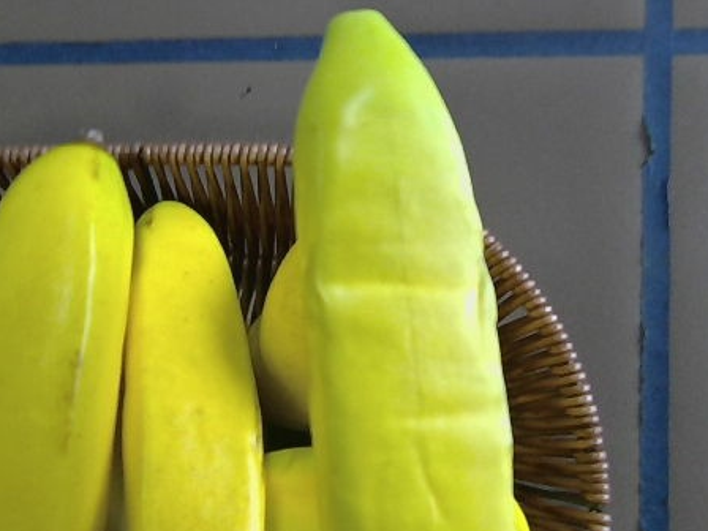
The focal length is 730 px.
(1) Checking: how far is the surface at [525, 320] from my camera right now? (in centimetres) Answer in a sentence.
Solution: The surface at [525, 320] is at a depth of 24.0 centimetres.
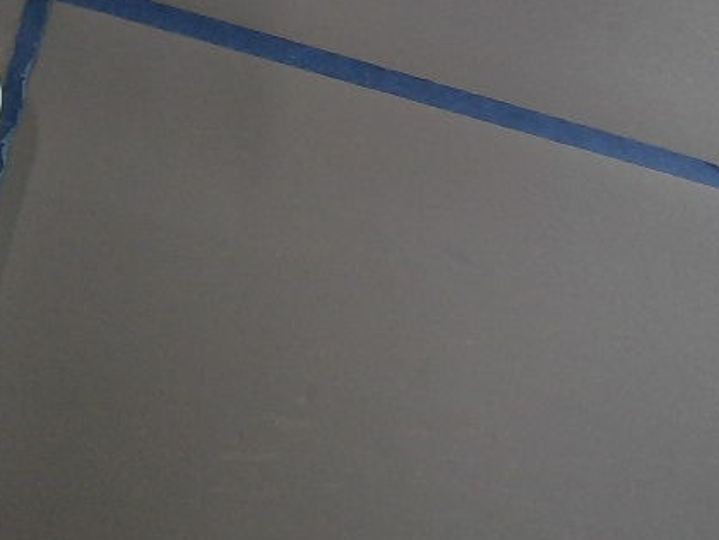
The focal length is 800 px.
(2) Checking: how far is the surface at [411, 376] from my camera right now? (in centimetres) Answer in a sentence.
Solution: The surface at [411, 376] is at a depth of 33.7 centimetres.
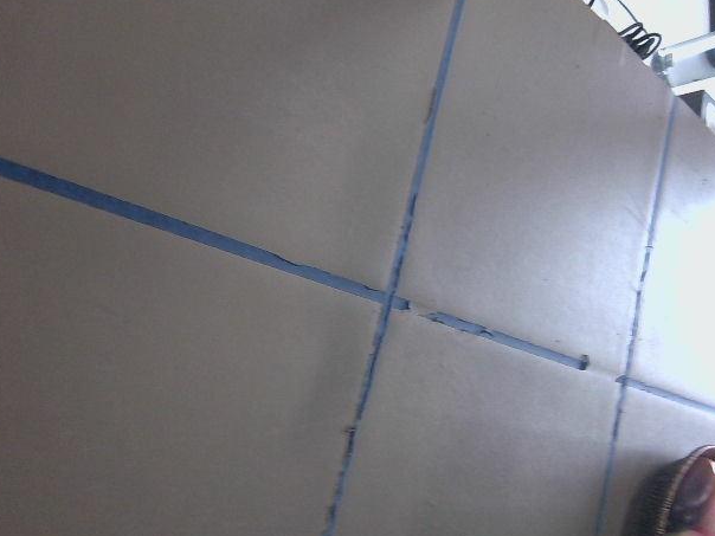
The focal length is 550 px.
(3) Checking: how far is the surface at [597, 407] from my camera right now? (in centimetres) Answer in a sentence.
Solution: The surface at [597, 407] is at a depth of 64.6 centimetres.
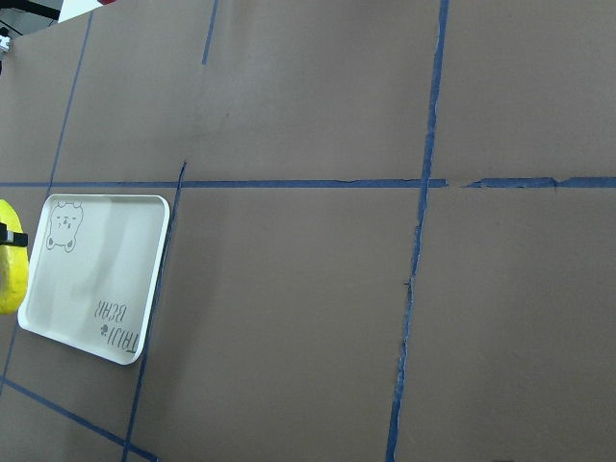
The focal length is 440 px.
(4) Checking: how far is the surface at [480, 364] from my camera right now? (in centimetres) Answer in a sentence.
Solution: The surface at [480, 364] is at a depth of 42.5 centimetres.
